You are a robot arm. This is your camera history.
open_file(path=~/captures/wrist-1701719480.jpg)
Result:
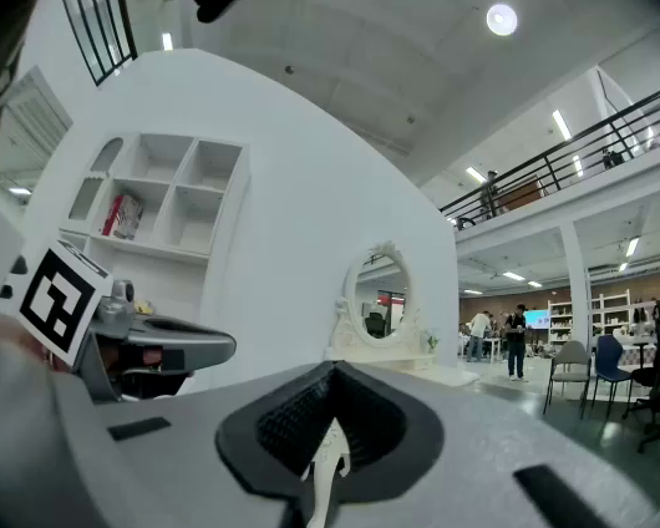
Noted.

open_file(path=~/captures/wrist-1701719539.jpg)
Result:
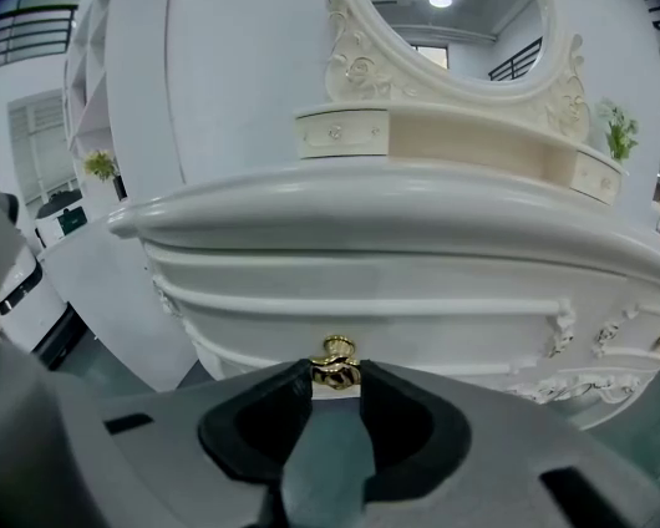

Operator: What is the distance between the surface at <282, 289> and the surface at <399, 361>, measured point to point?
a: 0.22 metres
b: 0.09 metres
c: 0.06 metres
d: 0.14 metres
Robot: b
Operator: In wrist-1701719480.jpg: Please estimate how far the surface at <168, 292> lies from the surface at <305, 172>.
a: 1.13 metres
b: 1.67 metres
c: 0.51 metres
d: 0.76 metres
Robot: a
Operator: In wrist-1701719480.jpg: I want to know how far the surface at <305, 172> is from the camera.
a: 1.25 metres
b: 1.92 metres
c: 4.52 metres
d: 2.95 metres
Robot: a
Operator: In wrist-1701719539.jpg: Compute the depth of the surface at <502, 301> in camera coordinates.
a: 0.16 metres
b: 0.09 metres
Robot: b
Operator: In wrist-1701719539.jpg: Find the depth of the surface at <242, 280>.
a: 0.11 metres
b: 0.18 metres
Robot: a
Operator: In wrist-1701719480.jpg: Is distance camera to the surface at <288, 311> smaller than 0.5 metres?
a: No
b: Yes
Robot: a
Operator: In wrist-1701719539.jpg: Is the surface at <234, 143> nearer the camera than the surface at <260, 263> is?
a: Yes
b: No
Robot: b
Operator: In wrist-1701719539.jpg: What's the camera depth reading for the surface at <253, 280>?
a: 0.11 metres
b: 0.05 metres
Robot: a
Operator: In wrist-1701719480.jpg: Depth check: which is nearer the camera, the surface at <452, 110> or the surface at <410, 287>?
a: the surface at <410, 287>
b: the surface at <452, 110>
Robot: a
